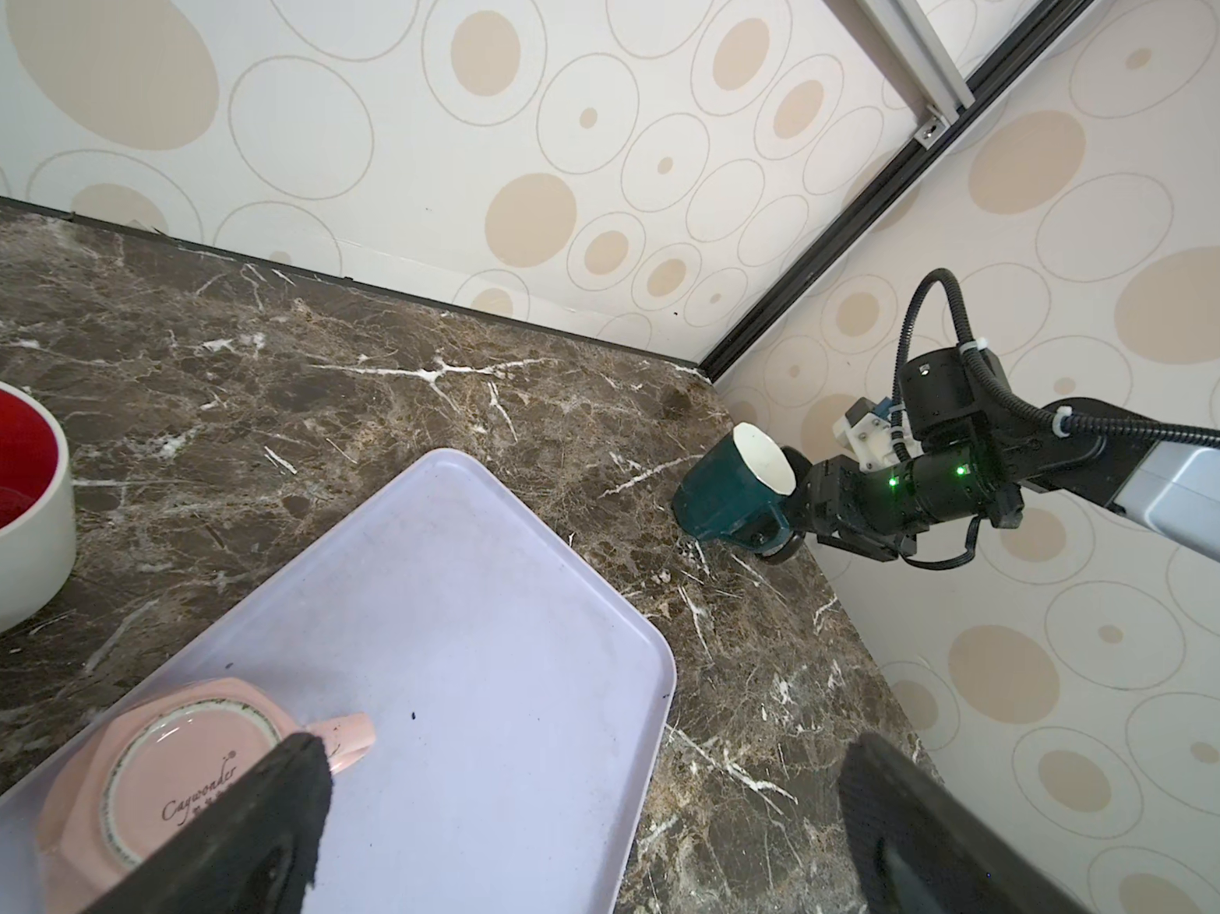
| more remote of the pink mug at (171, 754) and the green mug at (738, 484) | the green mug |
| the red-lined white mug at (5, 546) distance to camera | 19.7cm |
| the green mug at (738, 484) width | 11.6cm |
